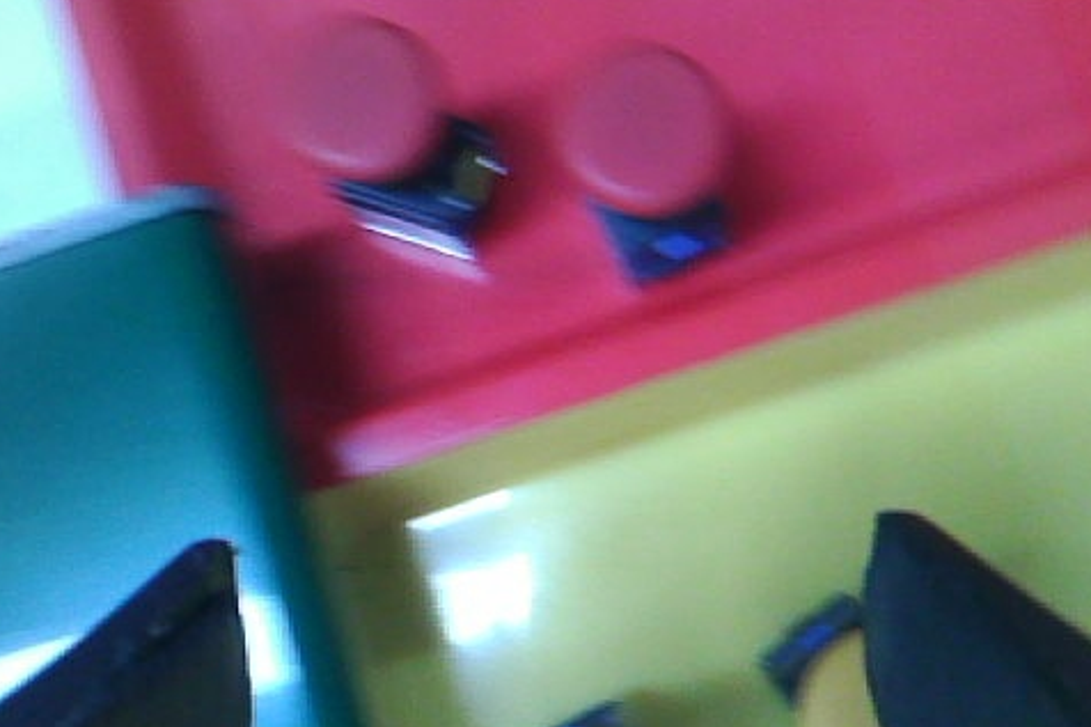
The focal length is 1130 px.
[request] Placing a thin print of this photo face up on a lightbox and looking down, which side would the red tray at pixel (979, 10) appear on: left or right?
Options: left | right
[reply] right
[request] If the frame stays fixed, which way must the picture move to put the red tray at pixel (979, 10) in the centre, left or right?
Options: left | right
[reply] left
